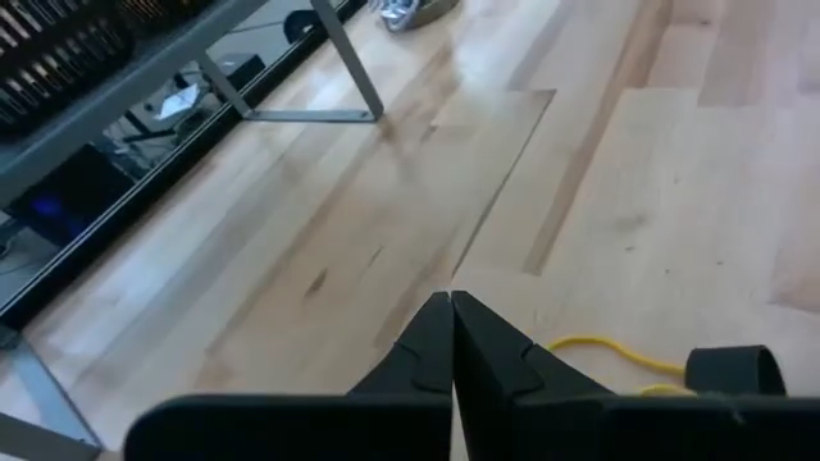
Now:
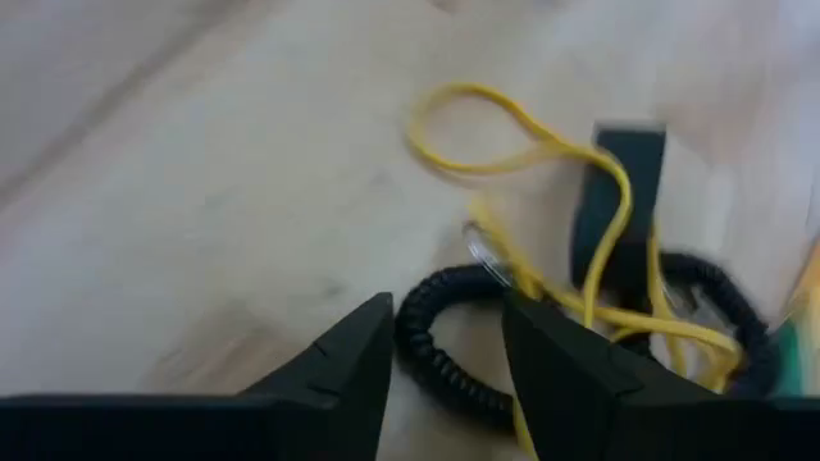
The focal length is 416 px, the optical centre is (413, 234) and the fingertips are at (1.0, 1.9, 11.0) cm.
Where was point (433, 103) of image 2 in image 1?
[558, 346]
